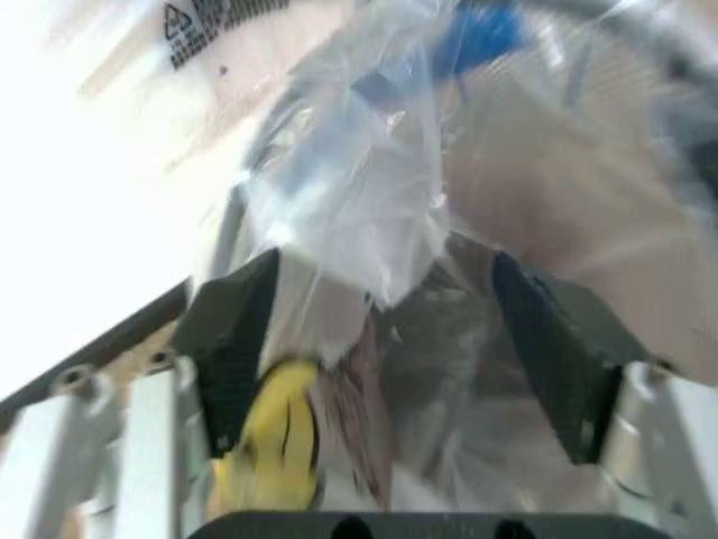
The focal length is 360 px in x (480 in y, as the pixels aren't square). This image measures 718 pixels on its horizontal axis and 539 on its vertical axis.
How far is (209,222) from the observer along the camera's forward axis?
0.427 metres
